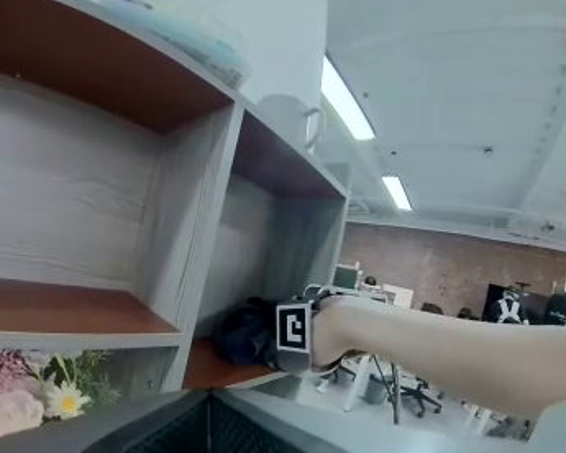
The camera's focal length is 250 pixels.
What's the distance to pixel (214, 122) from the camera position?
22.1 cm.
Tell me the distance between pixel (348, 140) and pixel (214, 122).
327.8 cm.
How far off is pixel (333, 325) from whoever took this picture?
25.7 cm.
Depth to pixel (43, 86), please.
16.1 cm.
Depth of pixel (348, 140) from the viewer?
321.0 cm.
Depth-wise, which is further back, pixel (284, 174) or pixel (10, 161)?
Pixel (284, 174).
